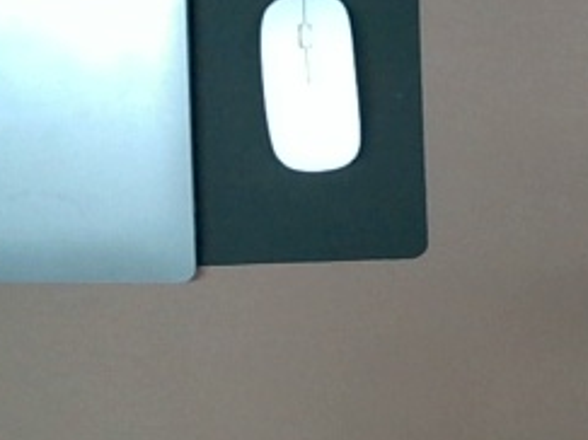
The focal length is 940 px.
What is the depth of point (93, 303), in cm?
62.7
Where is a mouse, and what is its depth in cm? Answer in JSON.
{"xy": [308, 25], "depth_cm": 60.1}
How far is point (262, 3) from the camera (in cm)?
60.2
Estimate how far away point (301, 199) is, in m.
0.62
